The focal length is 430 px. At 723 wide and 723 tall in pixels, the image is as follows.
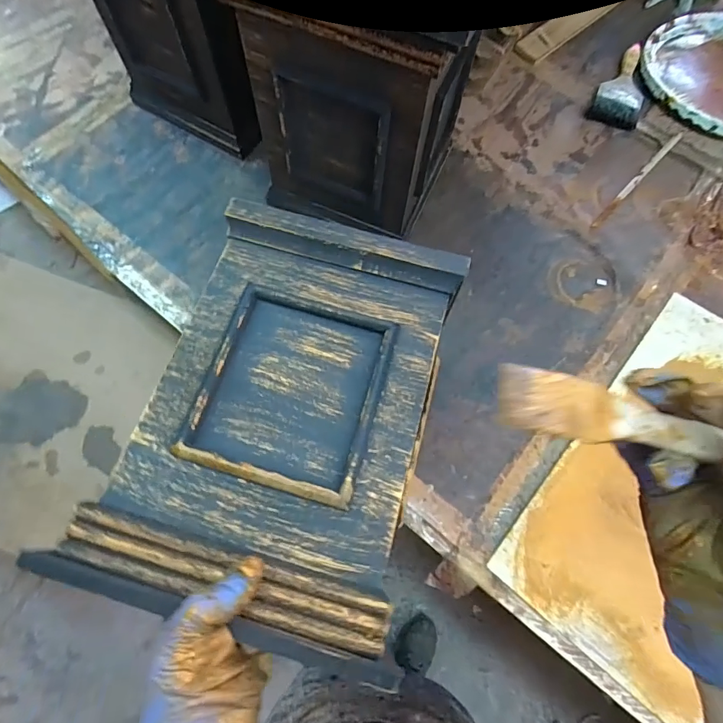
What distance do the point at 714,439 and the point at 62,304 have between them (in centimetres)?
102.8

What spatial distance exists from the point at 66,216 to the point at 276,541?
55.9cm

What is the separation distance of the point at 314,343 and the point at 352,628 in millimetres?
189

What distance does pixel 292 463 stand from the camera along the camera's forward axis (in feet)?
0.963

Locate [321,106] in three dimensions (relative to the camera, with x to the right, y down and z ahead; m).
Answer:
(-0.040, -0.254, 0.427)

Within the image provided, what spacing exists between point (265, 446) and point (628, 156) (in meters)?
0.702

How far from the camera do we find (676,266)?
598mm

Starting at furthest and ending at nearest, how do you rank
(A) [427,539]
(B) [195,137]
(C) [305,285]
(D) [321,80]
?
(B) [195,137] > (A) [427,539] > (D) [321,80] > (C) [305,285]

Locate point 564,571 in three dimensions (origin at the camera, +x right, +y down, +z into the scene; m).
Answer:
(0.215, 0.223, 0.456)

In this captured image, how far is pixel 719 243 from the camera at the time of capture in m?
0.605

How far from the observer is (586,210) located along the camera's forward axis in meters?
0.622

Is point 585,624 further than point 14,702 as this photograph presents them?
No

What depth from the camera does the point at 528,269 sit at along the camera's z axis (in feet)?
1.923

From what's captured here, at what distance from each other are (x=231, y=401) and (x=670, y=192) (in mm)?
691

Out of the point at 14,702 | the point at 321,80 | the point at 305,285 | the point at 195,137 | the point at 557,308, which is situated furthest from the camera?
the point at 14,702

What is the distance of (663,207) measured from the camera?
0.620m

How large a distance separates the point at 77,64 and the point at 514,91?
0.690 metres

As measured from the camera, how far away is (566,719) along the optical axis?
985 millimetres

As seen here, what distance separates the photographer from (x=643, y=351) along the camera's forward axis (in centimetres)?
55.4

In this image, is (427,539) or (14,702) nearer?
(427,539)

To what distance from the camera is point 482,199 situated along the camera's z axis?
0.623 m

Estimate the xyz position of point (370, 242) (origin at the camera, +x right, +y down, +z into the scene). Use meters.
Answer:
(0.008, -0.099, 0.356)

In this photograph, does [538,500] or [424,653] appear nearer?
[538,500]
